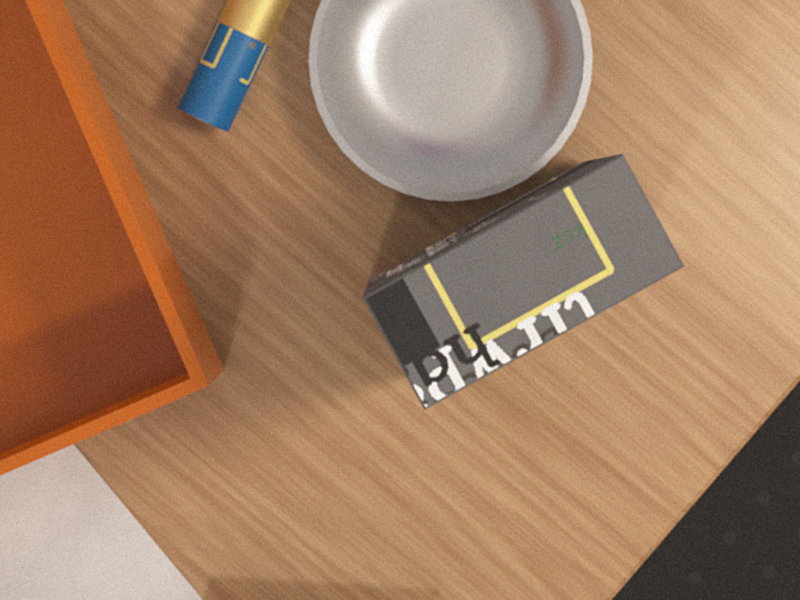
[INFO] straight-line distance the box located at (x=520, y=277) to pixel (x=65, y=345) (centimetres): 22.9
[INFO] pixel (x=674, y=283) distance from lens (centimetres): 91.2
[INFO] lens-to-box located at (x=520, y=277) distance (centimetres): 74.9
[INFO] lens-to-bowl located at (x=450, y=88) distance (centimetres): 90.5
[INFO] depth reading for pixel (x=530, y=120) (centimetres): 90.1
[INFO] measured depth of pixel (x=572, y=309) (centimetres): 75.0
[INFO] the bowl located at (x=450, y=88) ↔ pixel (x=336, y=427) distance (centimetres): 13.4
